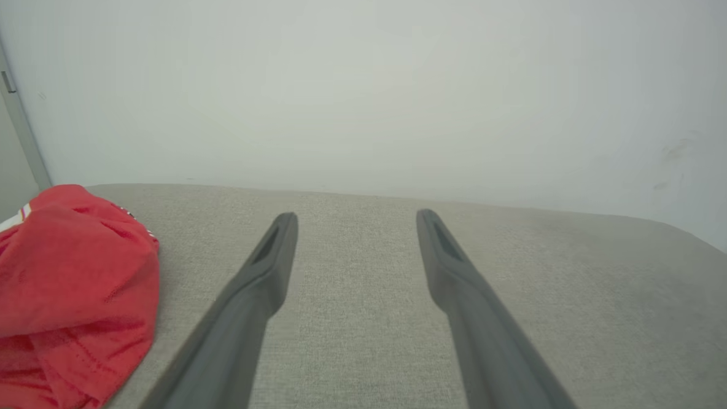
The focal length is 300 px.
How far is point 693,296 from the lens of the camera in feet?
1.06

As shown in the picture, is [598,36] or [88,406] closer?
[88,406]

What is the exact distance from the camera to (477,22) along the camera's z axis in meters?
0.51

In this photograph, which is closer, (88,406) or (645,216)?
(88,406)

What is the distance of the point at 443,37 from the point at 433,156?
0.22 metres

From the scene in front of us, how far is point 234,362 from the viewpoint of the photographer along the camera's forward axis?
2.44 inches

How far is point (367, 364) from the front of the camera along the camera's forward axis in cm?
22.2

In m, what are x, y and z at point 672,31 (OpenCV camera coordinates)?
(0.622, -0.349, 0.540)

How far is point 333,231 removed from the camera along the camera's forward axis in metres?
0.37

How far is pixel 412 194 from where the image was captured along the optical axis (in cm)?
66.3

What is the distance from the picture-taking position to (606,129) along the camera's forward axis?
63.0cm

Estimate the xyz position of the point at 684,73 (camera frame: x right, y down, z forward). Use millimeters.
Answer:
(694, -283, 584)

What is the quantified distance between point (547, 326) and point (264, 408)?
0.24m

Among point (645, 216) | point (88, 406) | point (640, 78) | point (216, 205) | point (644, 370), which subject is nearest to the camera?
point (88, 406)

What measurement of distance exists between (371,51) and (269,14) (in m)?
0.18

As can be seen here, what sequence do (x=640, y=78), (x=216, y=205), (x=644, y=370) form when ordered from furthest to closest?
1. (x=640, y=78)
2. (x=216, y=205)
3. (x=644, y=370)

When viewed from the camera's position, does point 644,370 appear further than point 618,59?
No

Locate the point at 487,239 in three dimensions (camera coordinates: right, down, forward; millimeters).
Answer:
(162, 45, 387)

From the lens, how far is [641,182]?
27.66 inches

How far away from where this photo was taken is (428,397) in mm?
207

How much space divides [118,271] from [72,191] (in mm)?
194

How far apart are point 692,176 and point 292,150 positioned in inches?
39.42

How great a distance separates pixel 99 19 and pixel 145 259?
1.628 feet
